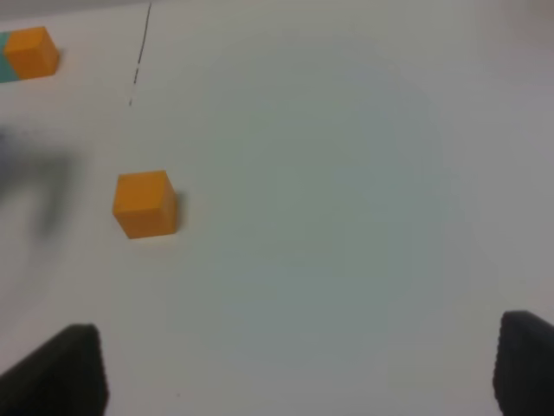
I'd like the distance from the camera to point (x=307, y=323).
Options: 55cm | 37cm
37cm
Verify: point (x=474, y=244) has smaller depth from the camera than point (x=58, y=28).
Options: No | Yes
Yes
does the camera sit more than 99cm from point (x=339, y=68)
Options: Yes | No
No
